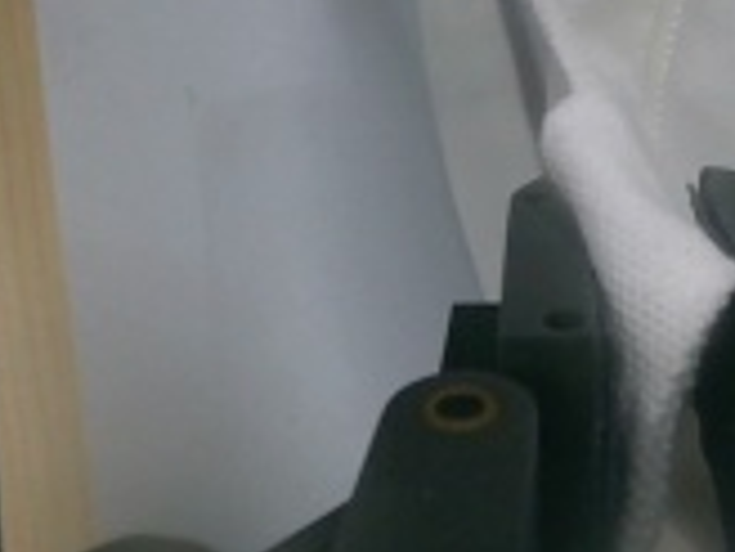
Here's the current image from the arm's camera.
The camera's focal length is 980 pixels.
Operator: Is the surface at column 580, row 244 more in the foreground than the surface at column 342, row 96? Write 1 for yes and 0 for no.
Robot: 1
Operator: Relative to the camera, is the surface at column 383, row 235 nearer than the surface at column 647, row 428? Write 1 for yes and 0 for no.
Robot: 0
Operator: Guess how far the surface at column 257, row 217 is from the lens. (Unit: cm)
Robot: 24.5
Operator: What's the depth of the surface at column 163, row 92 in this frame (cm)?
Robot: 26.6
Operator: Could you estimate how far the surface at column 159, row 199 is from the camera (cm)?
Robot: 25.2
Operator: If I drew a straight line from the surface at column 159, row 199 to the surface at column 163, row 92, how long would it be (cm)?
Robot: 3.2
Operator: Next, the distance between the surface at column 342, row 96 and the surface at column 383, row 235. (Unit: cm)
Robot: 4.2
